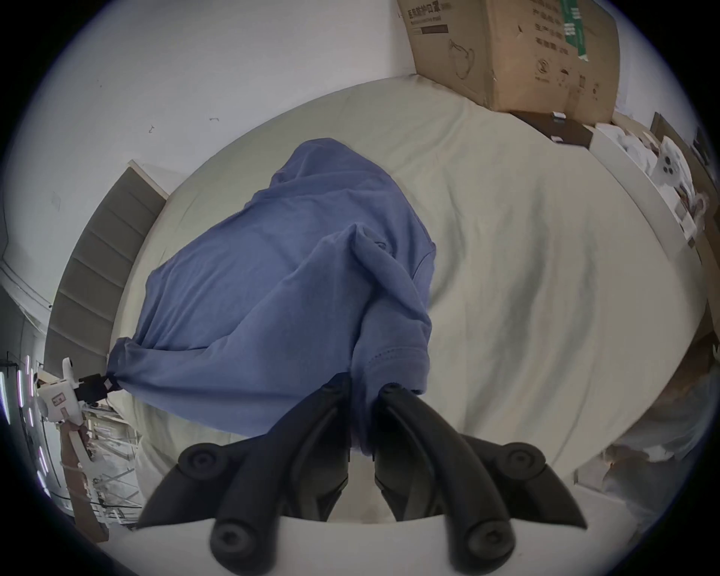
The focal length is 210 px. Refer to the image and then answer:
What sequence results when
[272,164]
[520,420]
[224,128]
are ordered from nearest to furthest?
[520,420], [272,164], [224,128]

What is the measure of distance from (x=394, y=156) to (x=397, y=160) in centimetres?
1.5

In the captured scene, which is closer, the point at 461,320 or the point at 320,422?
the point at 320,422

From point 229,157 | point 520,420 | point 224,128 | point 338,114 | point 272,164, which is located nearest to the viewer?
point 520,420

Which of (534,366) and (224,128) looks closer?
(534,366)

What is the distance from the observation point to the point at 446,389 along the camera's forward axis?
0.475 feet

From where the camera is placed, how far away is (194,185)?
0.624 m

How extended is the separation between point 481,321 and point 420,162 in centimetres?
22.9

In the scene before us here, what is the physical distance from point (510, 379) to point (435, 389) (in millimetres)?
62

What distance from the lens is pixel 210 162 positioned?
71.3 centimetres

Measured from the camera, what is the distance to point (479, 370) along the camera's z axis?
143mm

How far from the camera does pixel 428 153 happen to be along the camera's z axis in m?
0.266

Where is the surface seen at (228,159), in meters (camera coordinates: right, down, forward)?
(-0.474, -0.467, 0.584)

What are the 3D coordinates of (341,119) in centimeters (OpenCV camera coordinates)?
(-4.6, -42.0, 42.1)

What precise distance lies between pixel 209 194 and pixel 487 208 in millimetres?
671

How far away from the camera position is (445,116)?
31.6cm

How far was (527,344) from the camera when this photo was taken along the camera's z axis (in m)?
0.136

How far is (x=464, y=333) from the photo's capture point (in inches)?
6.26

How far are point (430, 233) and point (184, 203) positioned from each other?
841 millimetres

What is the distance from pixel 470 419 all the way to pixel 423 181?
262 mm

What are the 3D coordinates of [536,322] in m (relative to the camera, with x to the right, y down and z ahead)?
(0.152, 0.029, 0.140)

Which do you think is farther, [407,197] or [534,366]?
[407,197]

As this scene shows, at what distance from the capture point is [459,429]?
5.02 inches
